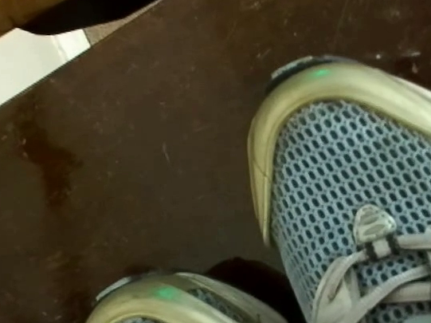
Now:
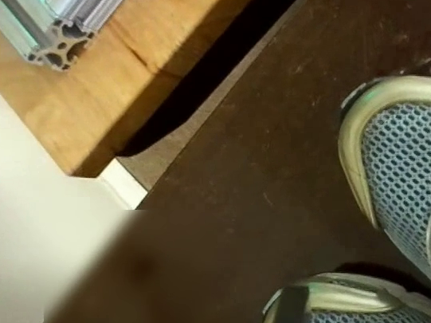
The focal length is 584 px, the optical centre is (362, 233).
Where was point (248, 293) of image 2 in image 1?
[107, 256]
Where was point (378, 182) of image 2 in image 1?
[285, 192]
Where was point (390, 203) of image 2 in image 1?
[290, 226]
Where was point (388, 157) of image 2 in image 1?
[307, 165]
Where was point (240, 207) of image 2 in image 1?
[129, 149]
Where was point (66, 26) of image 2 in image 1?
out of view
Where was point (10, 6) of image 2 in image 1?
out of view
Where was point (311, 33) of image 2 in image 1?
out of view
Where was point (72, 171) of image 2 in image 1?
out of view
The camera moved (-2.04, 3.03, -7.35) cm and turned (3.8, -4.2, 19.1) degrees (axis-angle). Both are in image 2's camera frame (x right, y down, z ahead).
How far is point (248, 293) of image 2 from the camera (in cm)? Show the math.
Same point in image 1: (107, 256)
Lens distortion: small
With the camera's turn undone = (107, 256) rotated by (-3.8, 4.2, -19.1) degrees = (181, 367)
Parallax in y = 367 - 293 = 74 px
Pixels from centre = 367 - 233 = 134 px
Depth = (focal length × move down - pixels from centre × move ahead) / parallax = (584 × 3.03 - 134 × (-7.35)) / 74 = (1769.52 - (-984.9)) / 74 = 2754.42 / 74 = 37.2 cm
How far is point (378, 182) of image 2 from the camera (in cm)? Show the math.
Same point in image 1: (285, 192)
Lens distortion: small
With the camera's turn undone = (285, 192) rotated by (-3.8, 4.2, -19.1) degrees = (325, 250)
Parallax in y = 250 - 182 = 68 px
Pixels from centre = 250 - 233 = 17 px
Depth = (focal length × move down - pixels from centre × move ahead) / parallax = (584 × 3.03 - 17 × (-7.35)) / 68 = (1769.52 - (-124.95)) / 68 = 1894.47 / 68 = 27.9 cm
